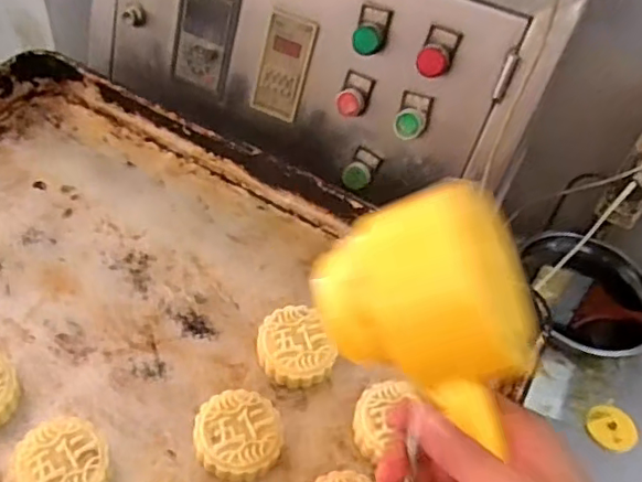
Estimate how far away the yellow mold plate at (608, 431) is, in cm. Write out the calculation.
Opposite edges: (585, 428), (637, 428)
Physical size: about 6.3 cm
Size in the image = 637 - 585 = 52 px
Focal length: about 640 px
Depth = focal length * physical size / size in the image = 640 * 6.3 / 52 = 77.5 cm
